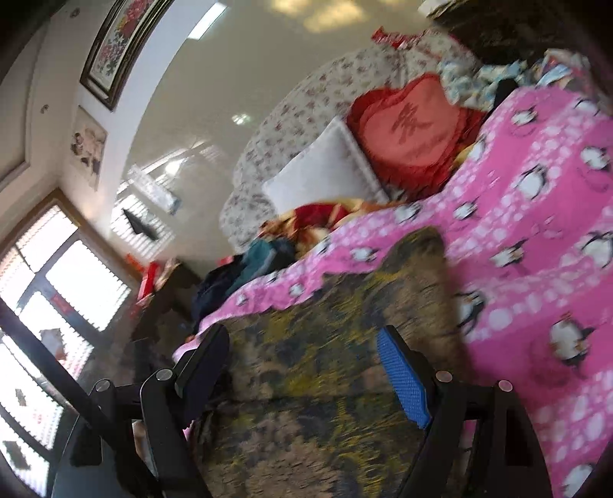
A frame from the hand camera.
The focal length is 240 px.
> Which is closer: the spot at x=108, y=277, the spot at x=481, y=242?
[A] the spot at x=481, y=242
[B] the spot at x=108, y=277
[A]
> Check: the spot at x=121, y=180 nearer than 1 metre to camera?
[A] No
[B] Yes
[A]
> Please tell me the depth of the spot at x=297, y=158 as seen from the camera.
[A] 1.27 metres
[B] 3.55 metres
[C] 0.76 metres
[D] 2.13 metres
[C]
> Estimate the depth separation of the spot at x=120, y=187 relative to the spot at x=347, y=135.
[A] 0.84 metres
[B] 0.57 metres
[A]
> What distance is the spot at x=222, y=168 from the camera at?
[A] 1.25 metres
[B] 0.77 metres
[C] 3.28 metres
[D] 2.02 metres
[A]
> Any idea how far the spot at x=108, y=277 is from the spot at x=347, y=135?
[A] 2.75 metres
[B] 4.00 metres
[A]
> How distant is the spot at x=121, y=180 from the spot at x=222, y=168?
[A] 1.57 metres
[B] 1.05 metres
[B]
